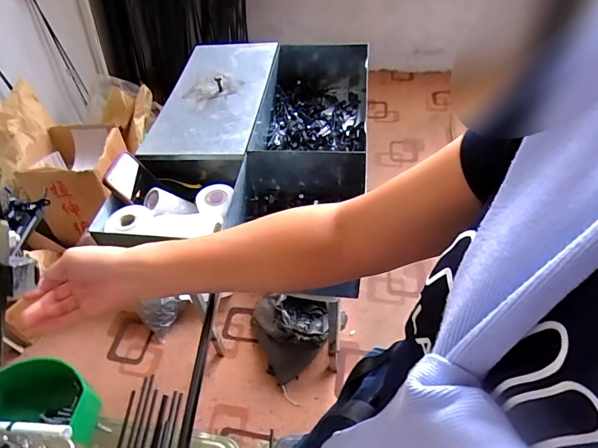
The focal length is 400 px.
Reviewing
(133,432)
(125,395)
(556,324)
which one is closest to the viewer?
(556,324)

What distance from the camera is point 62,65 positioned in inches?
76.24

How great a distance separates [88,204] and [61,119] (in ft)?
2.648

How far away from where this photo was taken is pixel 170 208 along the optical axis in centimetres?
66.4

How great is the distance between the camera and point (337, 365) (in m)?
1.362

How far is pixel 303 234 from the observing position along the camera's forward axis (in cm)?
35.2

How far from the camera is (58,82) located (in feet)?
6.224

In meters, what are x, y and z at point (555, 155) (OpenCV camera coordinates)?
(0.118, -0.032, 0.196)

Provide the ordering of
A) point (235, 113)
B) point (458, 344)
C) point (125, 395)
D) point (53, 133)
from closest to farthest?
point (458, 344), point (235, 113), point (125, 395), point (53, 133)

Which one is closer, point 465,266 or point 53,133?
point 465,266

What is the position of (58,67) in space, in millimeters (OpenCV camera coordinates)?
(-1204, -786, 1911)

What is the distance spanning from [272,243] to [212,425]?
3.759 feet

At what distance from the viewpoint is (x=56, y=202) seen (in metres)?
1.365

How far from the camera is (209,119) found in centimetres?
75.4

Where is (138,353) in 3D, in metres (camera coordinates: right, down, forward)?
(-0.597, 0.479, 1.439)

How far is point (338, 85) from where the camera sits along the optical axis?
1.058 metres

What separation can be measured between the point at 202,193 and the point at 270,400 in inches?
36.65

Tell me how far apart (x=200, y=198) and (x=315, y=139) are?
0.330 metres

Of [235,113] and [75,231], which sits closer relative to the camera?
[235,113]

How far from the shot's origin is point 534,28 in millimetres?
2266

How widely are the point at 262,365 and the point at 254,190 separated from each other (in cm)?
84.7

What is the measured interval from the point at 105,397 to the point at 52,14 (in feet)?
5.577

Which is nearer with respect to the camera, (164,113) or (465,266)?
(465,266)
